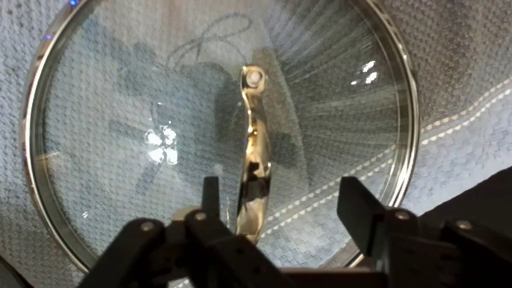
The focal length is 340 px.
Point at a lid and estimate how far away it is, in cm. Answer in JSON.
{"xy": [135, 120], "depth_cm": 21.0}
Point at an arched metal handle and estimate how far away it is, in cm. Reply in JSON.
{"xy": [254, 183], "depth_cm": 17.4}
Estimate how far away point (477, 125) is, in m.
0.24
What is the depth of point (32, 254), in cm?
22.8
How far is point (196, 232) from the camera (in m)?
0.11
